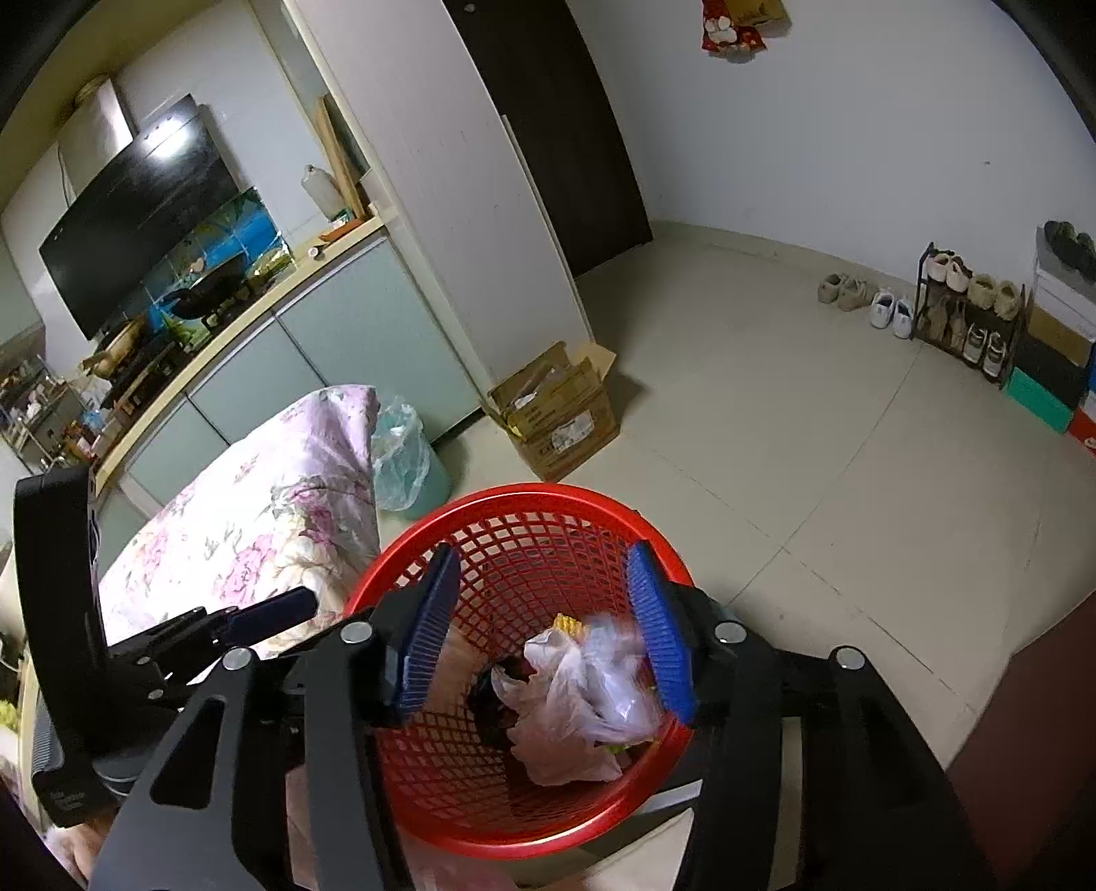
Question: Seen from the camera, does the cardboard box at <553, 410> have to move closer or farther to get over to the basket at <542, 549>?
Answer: closer

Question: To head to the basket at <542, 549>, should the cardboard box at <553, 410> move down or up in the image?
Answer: down

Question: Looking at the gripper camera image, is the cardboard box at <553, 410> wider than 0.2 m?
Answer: Yes

